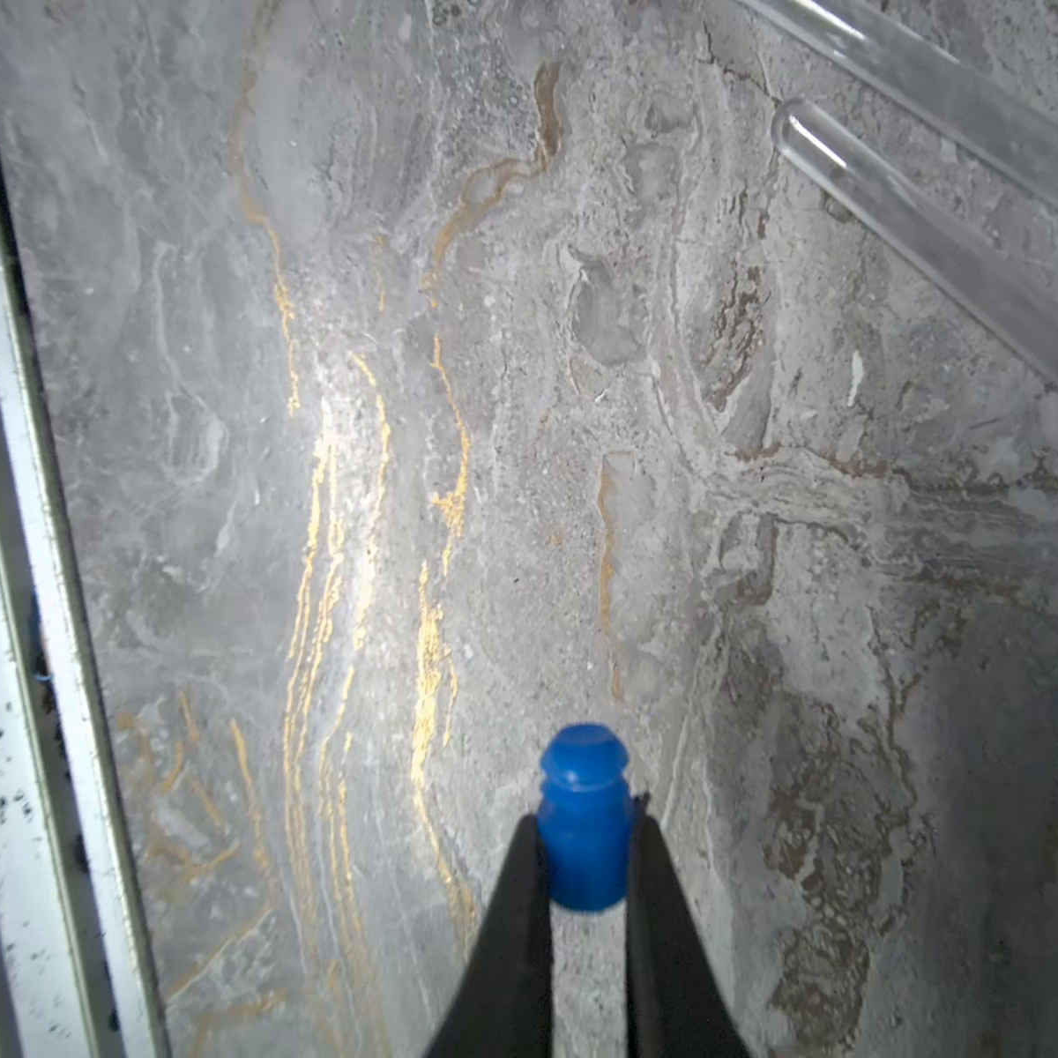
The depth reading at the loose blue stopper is 9 cm.
